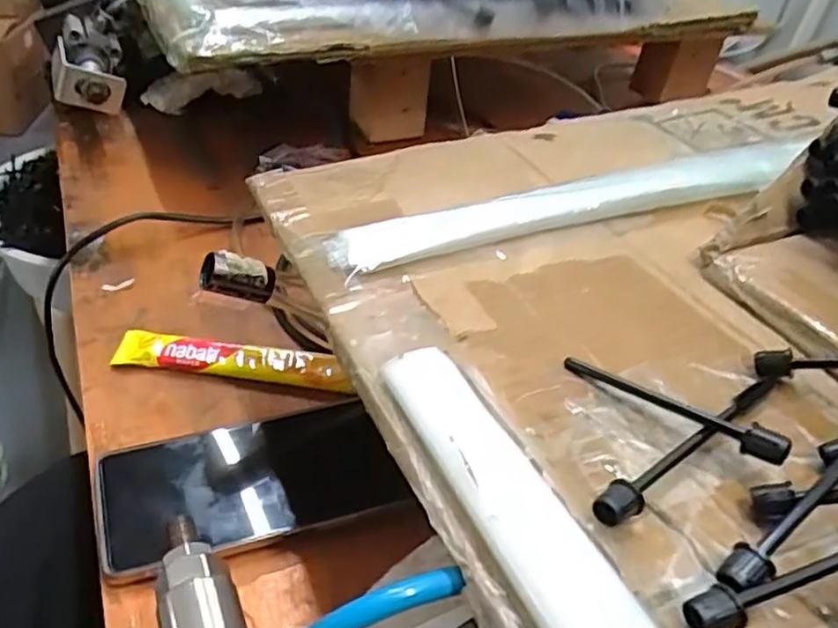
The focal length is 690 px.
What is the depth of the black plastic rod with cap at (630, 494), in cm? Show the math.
Edge pixels: (604, 524), (762, 379)
Physical size ≈ 6.9 cm
Size in pixels = √((762 − 604)² + (524 − 379)²) = 214 px
Depth = focal length × physical size / size in pixels = 690 × 6.9 / 214 = 22.2 cm
